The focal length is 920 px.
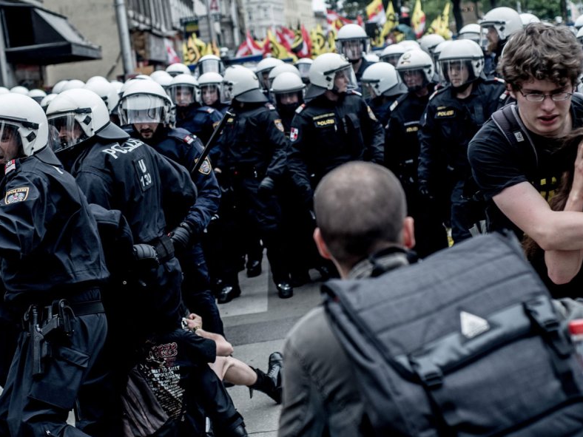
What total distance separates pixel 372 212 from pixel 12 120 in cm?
286

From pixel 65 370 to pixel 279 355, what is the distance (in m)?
2.22

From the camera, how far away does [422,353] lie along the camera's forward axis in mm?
1776

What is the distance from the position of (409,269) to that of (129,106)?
496 cm

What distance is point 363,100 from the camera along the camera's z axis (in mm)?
9220

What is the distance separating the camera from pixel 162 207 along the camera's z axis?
550cm

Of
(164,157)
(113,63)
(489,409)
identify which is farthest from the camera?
(113,63)

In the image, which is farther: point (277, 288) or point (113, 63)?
point (113, 63)

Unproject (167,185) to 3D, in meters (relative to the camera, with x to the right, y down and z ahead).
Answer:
(-0.74, -0.19, 5.45)

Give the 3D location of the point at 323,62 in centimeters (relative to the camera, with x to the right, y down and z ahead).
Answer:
(31, -152, 892)

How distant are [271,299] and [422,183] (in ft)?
6.61

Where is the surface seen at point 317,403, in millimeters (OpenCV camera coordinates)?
(54, 384, 1903)

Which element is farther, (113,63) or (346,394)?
(113,63)

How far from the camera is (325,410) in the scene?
1900mm

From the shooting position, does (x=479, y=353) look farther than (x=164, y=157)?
No

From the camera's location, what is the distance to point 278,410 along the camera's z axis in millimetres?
5722

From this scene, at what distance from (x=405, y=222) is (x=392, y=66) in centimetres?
926

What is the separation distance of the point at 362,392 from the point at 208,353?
3.00m

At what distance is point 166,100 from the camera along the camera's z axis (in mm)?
6712

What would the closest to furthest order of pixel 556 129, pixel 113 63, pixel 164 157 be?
pixel 556 129, pixel 164 157, pixel 113 63

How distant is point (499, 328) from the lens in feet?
5.99

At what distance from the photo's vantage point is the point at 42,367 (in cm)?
397

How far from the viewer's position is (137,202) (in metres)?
5.09
